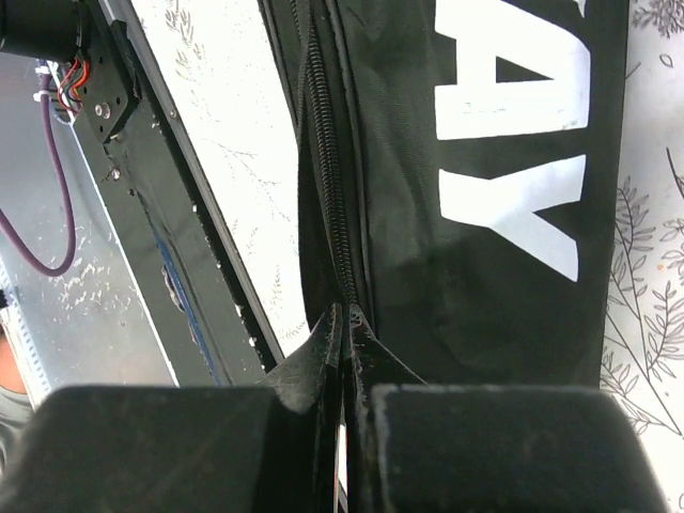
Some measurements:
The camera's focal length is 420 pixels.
<question>What distance is point (x=386, y=252) from the camera at, in centimetres?</question>
<answer>19.1 centimeters</answer>
<question>Tell me how much more distant point (x=65, y=168) is than point (x=414, y=313). Report lengths in centimetres.</question>
<answer>24.9 centimeters</answer>
<question>For this image, determine the depth of point (x=403, y=174). Report lengths in centimetres.</question>
<answer>19.0 centimeters</answer>
<question>Which lies at the greater depth: point (x=203, y=51) or point (x=299, y=389)?</question>
<answer>Point (x=203, y=51)</answer>
<question>Measure point (x=361, y=64) to point (x=403, y=174), straight line. Report lengths in centimetres.</question>
<answer>5.2 centimeters</answer>
<question>i need the depth for point (x=361, y=64)
Report lengths in centimetres.</question>
<answer>18.4 centimeters</answer>
